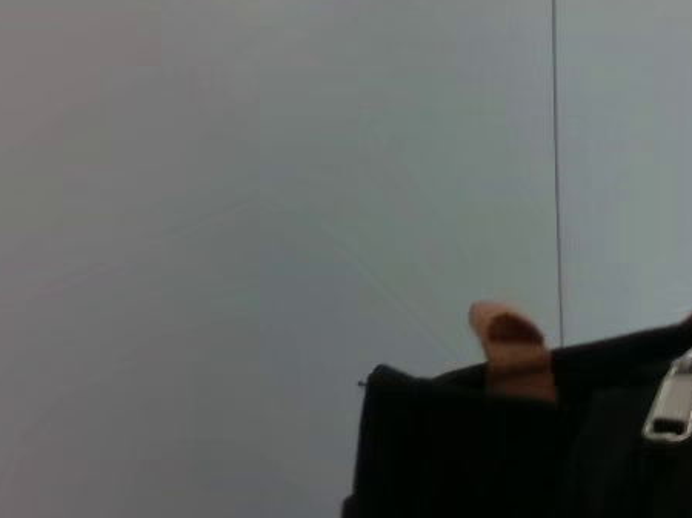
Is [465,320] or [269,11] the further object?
[465,320]

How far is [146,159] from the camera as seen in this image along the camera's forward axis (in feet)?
1.461

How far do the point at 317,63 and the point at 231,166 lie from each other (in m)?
0.080

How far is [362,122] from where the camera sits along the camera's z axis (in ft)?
1.722

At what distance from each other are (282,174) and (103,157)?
0.321 feet

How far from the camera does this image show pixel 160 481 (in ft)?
1.477

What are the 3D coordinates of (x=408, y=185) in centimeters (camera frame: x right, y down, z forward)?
(3.6, -4.3, 54.7)

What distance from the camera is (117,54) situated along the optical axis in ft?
1.433

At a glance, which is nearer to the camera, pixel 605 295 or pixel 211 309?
pixel 211 309

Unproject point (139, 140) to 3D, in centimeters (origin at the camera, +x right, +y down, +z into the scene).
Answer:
(-9.8, -5.6, 44.3)

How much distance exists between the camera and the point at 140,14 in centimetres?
44.3

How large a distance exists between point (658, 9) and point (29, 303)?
1.700 ft

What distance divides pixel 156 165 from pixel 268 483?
6.81 inches

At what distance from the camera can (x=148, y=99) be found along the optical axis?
17.55 inches

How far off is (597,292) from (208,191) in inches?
12.54

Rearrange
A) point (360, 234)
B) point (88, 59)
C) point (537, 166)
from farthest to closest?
point (537, 166) > point (360, 234) > point (88, 59)

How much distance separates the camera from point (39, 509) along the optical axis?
0.415 m

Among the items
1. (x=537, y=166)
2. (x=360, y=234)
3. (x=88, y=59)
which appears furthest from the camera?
(x=537, y=166)

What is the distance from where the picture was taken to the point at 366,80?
20.75 inches

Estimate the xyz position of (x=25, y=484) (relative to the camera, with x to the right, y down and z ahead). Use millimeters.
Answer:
(-139, 98, 411)

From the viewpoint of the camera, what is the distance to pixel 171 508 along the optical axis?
454 millimetres

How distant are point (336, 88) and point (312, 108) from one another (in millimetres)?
20

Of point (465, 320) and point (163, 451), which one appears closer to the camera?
point (163, 451)
